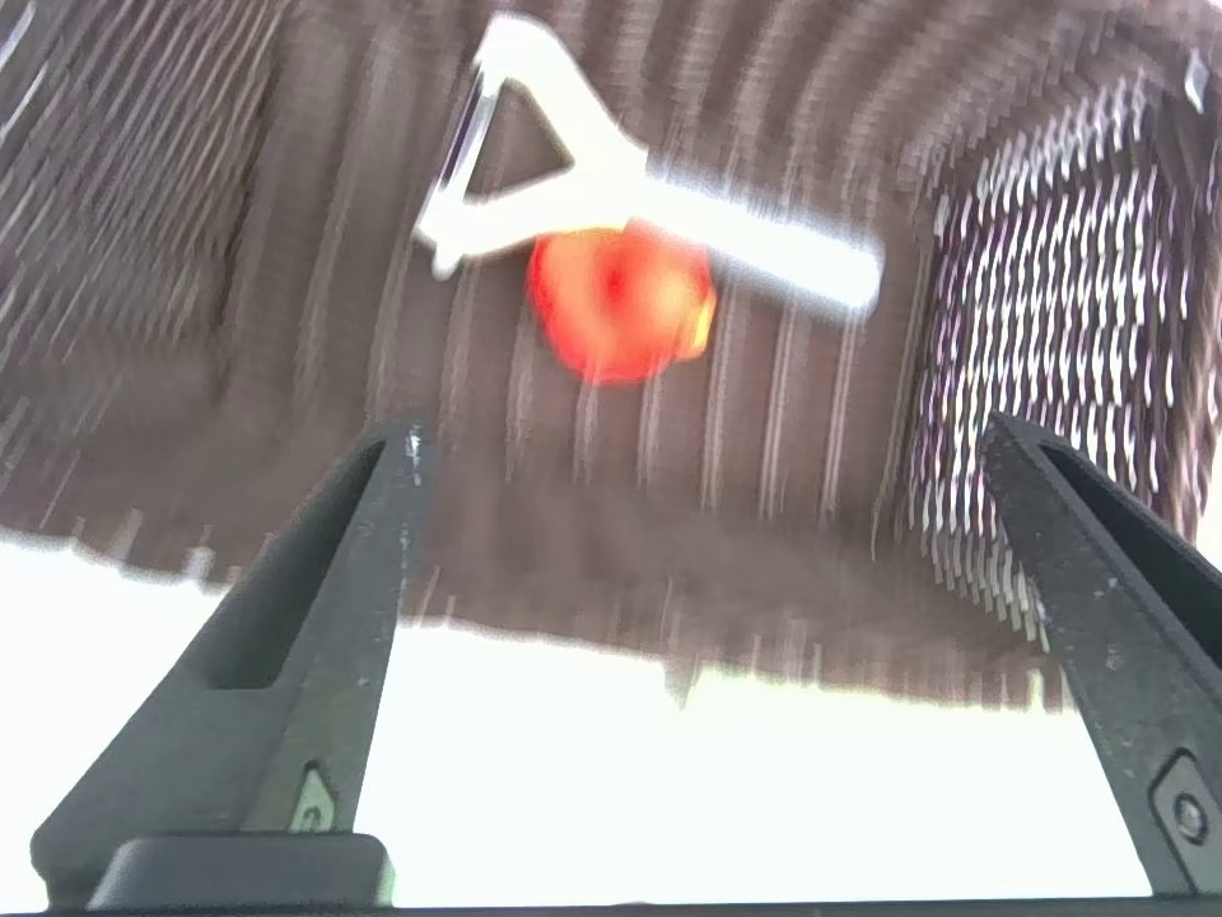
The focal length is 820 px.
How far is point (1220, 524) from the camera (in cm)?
34.7
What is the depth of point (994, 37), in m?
0.243
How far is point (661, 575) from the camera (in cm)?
21.4
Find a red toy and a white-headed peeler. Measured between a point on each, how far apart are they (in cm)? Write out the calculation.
Red toy: pixel (618, 303), depth ≈ 27.2 cm
White-headed peeler: pixel (623, 190), depth ≈ 27.3 cm
Gap in the image plane ≈ 3.8 cm
Depth gap = 27.3 - 27.2 = 0.1 cm
Straight-line distance = √(gap in the image plane² + depth gap²) = √(3.8² + 0.1²) = 3.8 cm
